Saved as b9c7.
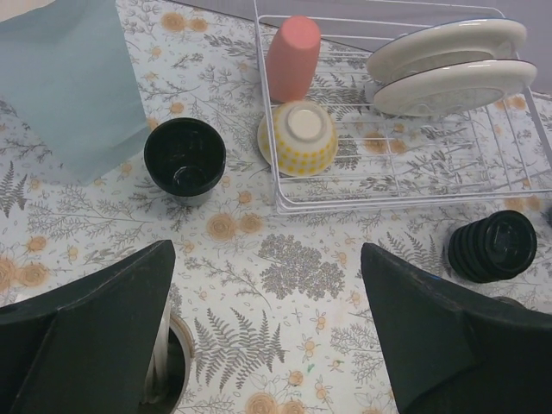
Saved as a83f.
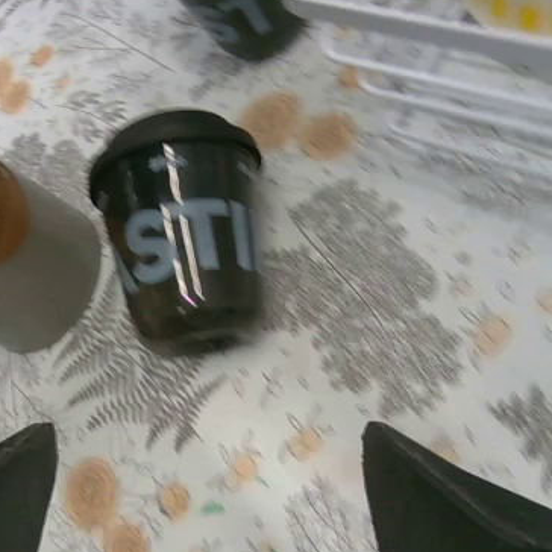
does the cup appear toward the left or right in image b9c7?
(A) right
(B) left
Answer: B
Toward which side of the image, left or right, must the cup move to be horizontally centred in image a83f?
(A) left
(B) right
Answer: B
